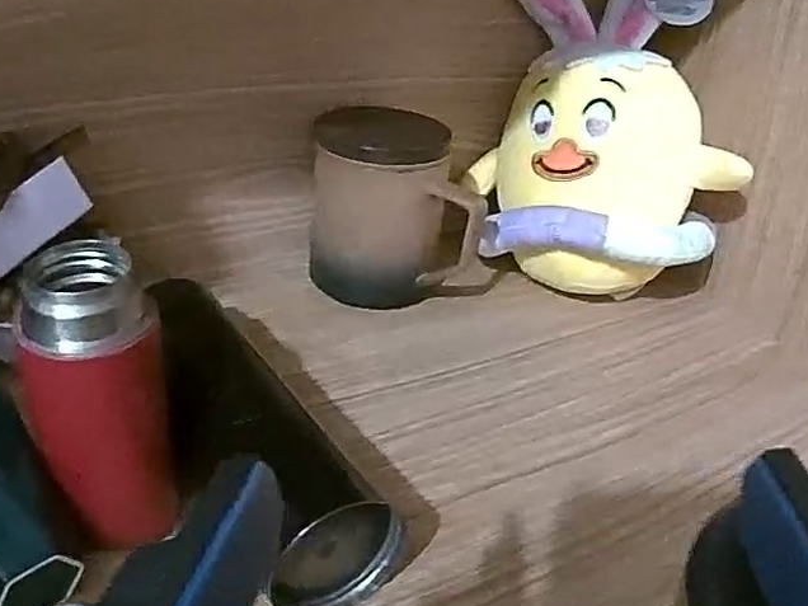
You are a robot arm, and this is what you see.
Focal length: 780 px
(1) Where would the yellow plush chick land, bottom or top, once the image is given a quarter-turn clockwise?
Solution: Bottom
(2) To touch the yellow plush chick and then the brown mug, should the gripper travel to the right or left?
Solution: Left
